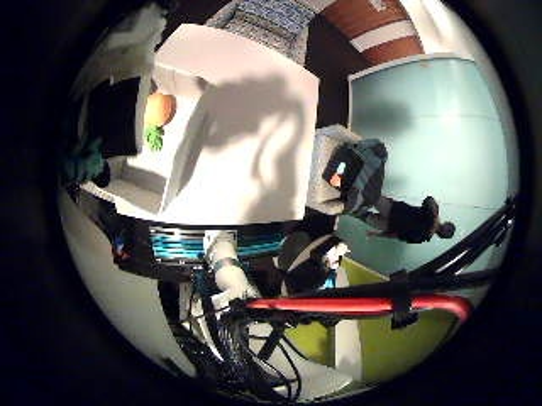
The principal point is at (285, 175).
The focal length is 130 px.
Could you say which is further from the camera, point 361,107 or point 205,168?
point 361,107

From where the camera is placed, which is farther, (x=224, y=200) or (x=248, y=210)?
(x=248, y=210)

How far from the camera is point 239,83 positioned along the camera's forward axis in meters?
0.411

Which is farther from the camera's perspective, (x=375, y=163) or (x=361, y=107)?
(x=361, y=107)

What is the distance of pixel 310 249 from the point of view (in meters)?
1.109

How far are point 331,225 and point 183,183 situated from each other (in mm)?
2271

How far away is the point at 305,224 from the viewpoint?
1.736m

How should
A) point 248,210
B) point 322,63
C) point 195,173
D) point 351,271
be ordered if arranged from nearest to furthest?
point 195,173
point 248,210
point 351,271
point 322,63

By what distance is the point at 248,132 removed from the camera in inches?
17.83

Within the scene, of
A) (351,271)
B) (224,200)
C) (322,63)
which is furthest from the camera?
(322,63)

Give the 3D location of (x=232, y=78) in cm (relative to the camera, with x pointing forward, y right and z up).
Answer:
(39.3, -21.0, 36.5)

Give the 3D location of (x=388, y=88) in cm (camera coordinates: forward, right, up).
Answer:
(155.4, 178.2, 148.2)

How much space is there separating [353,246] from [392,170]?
1.466m

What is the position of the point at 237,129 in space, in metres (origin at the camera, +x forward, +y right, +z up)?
(0.430, -0.180, 0.159)

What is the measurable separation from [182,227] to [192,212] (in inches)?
4.30

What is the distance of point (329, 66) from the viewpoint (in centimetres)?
193.8

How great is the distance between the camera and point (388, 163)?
1.638 metres

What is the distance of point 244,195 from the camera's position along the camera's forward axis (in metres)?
0.462

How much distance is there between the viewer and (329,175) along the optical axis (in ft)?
3.478

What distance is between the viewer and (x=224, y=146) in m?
0.410

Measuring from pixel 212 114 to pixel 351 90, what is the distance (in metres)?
2.905

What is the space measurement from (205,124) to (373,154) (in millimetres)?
1477

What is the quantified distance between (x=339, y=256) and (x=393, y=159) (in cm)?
158.5
